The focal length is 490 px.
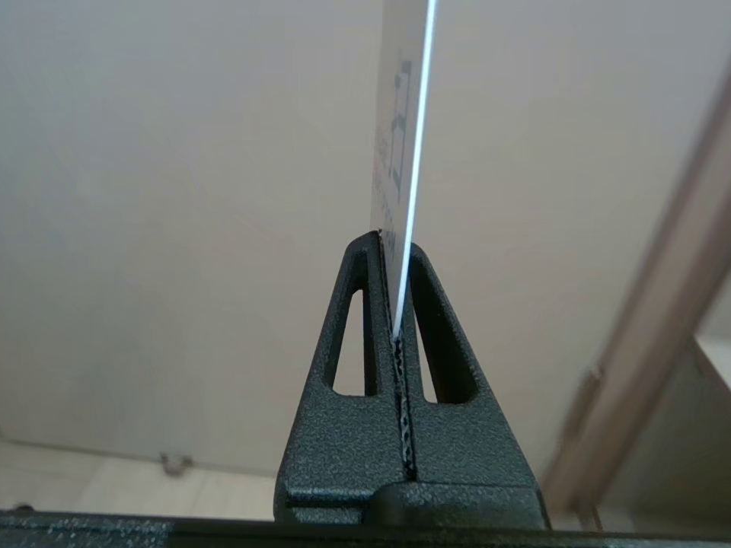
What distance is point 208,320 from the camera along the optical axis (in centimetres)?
67.7

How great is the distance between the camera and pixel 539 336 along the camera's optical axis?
0.634m

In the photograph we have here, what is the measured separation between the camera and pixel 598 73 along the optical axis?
463 mm

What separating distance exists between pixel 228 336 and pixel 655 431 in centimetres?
58.4

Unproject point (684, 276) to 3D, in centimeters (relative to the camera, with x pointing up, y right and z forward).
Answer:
(-0.3, 34.4, 55.4)

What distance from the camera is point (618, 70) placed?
460 millimetres

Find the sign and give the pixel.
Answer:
[400,129]

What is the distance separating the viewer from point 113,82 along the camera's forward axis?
1.672 ft

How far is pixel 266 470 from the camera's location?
0.843 metres

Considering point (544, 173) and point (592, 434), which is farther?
point (592, 434)

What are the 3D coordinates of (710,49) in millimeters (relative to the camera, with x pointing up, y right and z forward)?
(195, 299, 444)

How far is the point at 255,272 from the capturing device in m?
0.624

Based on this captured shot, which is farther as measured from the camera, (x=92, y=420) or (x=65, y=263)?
(x=92, y=420)

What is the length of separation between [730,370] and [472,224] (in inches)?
12.05

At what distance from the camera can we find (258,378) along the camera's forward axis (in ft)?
2.396

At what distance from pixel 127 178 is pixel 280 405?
0.400m

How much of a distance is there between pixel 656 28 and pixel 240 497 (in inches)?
32.73

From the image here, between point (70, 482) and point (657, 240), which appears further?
point (70, 482)
